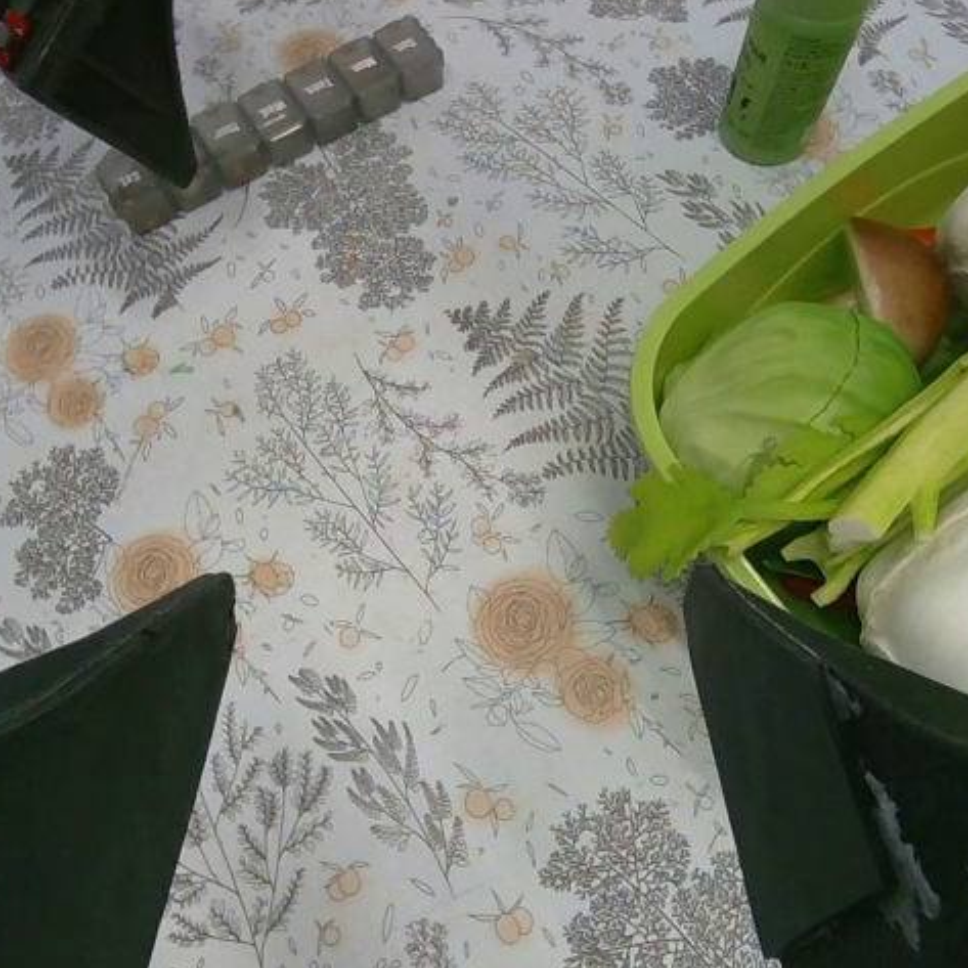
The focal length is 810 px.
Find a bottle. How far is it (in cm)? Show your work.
Position in the image: (801, 35)
Edge pixels: (739, 55), (833, 83)
Span in the image = √((833 - 739)² + (83 - 55)²) = 98 px
Actual span ≈ 4.7 cm
Depth = focal length × actual span / span in the image = 810 × 4.7 / 98 = 38.8 cm
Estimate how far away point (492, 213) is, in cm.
43.2
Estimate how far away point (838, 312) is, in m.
0.296
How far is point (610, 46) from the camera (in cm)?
47.1
